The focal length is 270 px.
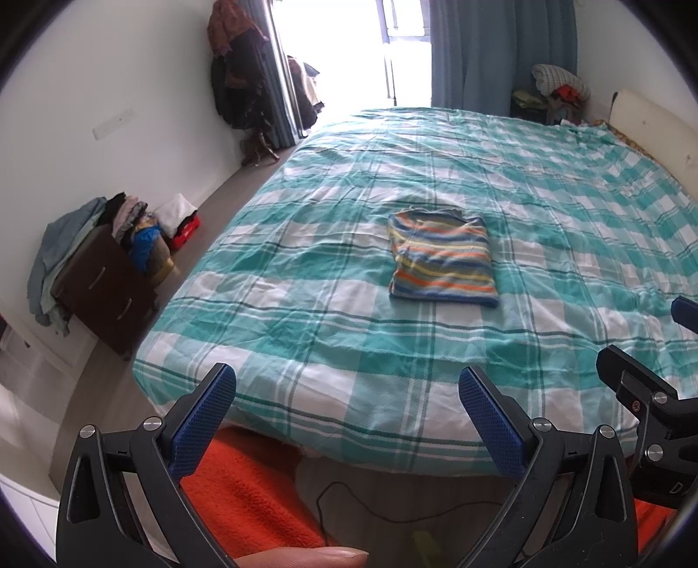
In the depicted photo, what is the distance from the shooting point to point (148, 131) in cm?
122.9

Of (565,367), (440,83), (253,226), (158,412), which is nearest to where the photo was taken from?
(565,367)

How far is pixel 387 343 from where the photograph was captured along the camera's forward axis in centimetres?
37.0

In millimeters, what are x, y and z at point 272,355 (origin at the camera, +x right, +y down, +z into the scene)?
(-110, 99, 382)

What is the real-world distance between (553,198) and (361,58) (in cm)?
293.8

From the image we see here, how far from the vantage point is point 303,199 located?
2.267 ft

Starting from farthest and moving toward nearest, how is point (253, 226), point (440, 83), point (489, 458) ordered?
point (440, 83) > point (253, 226) > point (489, 458)

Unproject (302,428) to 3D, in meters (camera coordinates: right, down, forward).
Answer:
(-0.057, 0.181, 0.316)

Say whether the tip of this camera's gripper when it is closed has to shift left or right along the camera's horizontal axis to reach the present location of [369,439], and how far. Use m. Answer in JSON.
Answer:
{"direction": "right", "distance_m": 0.029}

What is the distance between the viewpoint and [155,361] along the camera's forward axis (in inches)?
15.75

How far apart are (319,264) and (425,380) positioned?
297 mm

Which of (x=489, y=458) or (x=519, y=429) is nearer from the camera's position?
(x=519, y=429)

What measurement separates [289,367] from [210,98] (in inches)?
97.21

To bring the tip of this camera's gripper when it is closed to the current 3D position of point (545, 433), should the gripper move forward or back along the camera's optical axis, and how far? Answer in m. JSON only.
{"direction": "back", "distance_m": 0.071}

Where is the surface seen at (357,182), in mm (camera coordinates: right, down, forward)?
(32, -300, 716)

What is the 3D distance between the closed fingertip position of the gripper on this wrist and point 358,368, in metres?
0.23

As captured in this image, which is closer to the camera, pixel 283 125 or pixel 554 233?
pixel 554 233

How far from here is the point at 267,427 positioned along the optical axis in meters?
0.34

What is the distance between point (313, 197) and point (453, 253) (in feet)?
1.33

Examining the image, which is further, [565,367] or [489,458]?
[565,367]

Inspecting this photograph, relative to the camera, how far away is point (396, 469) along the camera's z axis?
11.68 inches

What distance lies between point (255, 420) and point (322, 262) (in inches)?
12.24

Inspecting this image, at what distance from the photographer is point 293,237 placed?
1.934 ft

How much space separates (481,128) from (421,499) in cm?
157.3

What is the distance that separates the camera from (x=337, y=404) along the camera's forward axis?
1.024ft

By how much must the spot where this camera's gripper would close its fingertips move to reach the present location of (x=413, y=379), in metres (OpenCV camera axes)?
(0.088, 0.081, 0.196)

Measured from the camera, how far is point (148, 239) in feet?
3.78
